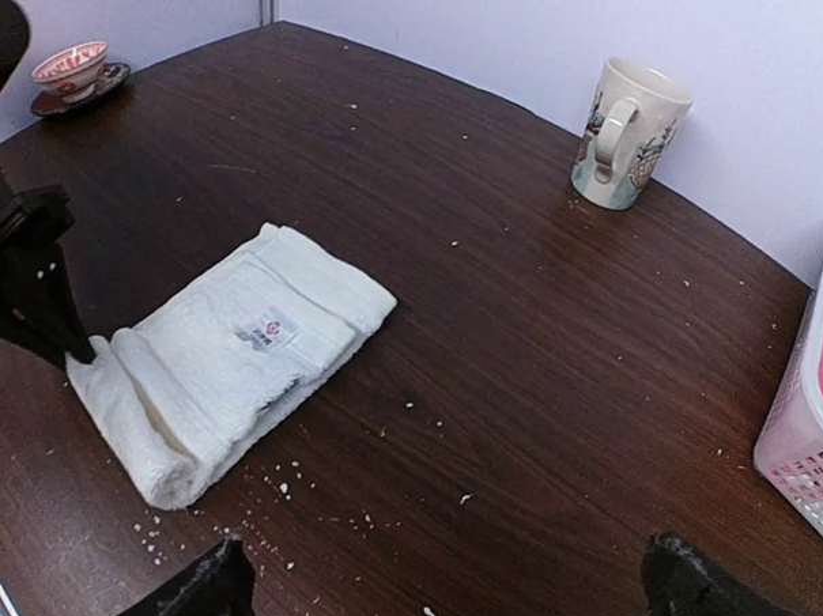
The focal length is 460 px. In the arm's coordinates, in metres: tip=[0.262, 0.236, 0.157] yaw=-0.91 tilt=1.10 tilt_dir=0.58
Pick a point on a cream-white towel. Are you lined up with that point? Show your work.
Cream-white towel: at (188, 386)
Spot straight below the gripper: (405, 610)
Gap right in the image ≈ -0.134 m
Gap up in the image ≈ 0.109 m
Image right, in the arm's axes = (cos(yaw), sin(yaw)) = (cos(-0.91), sin(-0.91)) = (0.614, -0.790)
Image up, in the arm's axes = (-sin(yaw), cos(yaw)) = (0.790, 0.614)
Move = gap right · image right + gap up · image up = -0.134 · (0.614, -0.790) + 0.109 · (0.790, 0.614) = (0.004, 0.173) m
Goal = tip + move = (0.262, 0.236) + (0.004, 0.173) = (0.266, 0.409) m
Distance to move = √(0.004² + 0.173²) = 0.173 m
Lined up (within 0.02 m)? 0.173 ≥ 0.02, so no
